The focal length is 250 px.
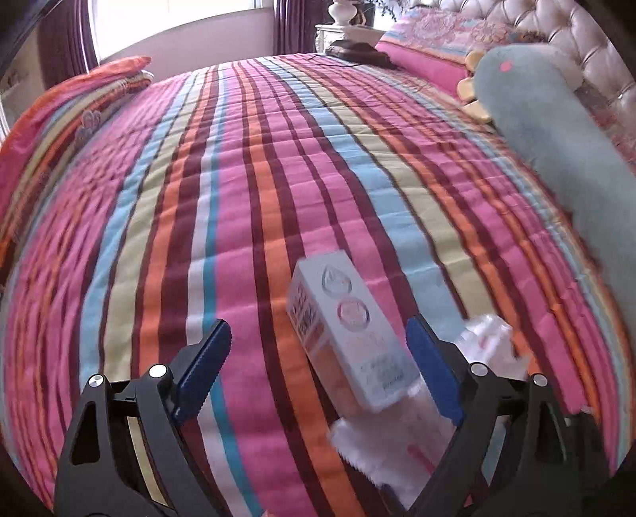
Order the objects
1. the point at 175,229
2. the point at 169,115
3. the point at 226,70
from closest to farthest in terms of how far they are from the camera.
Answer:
the point at 175,229 < the point at 169,115 < the point at 226,70

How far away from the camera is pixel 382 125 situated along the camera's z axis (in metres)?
0.319

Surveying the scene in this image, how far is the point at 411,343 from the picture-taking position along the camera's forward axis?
0.334ft

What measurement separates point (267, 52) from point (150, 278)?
230.5 centimetres

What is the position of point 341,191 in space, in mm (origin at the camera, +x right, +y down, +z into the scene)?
(22, -62, 222)

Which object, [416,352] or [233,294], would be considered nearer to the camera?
[416,352]

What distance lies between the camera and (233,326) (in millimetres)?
148

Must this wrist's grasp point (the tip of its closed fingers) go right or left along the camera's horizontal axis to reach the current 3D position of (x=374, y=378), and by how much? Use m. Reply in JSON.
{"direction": "right", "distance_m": 0.024}

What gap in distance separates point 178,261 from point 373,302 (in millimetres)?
150

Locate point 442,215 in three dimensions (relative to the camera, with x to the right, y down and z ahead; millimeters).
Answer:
(120, -41, 212)

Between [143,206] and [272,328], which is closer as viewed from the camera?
[272,328]

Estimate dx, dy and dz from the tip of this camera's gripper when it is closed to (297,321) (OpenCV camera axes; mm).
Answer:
(-12, 3, 10)

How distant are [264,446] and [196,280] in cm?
12.3

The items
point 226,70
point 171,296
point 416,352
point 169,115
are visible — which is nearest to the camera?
point 416,352

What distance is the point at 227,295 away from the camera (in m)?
0.159

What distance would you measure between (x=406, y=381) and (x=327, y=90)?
0.514 m

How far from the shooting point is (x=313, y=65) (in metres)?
0.595

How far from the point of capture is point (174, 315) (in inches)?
5.81

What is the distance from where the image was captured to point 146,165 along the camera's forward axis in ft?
0.841

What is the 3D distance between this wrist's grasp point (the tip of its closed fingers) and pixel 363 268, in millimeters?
63

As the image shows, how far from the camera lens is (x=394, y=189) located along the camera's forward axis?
0.752ft

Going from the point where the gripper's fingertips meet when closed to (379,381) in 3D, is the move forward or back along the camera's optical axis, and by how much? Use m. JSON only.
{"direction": "back", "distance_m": 0.039}

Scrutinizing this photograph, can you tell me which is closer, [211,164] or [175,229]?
[175,229]

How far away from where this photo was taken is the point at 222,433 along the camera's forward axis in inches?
4.27

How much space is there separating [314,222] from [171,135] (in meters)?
0.307

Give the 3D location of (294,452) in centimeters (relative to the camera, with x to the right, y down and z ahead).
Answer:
(-1.4, 11.0, 10.6)

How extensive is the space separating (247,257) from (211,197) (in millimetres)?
85
